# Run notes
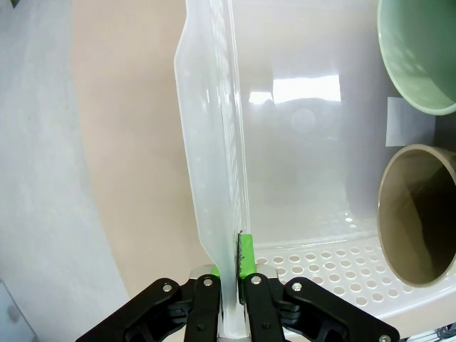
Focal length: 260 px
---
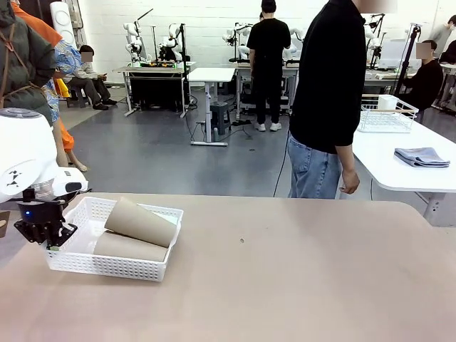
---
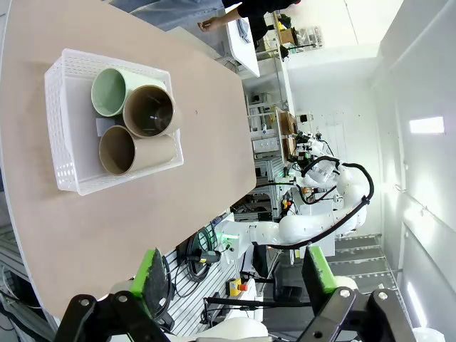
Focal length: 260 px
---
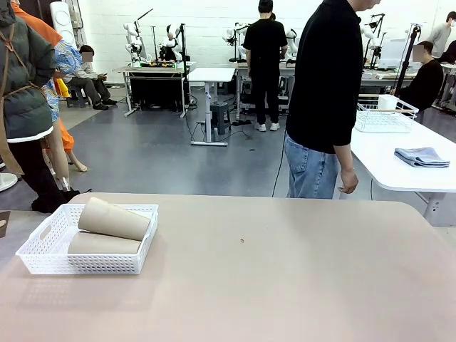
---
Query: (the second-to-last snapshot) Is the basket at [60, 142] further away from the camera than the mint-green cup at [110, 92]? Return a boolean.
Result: False
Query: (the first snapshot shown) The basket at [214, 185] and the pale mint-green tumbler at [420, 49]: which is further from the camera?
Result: The pale mint-green tumbler.
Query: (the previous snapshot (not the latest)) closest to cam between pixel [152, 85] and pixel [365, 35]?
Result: Pixel [152, 85].
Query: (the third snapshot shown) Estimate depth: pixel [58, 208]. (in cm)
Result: Roughly 34.2 centimetres.
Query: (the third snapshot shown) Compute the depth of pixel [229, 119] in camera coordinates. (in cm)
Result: Roughly 105.7 centimetres.
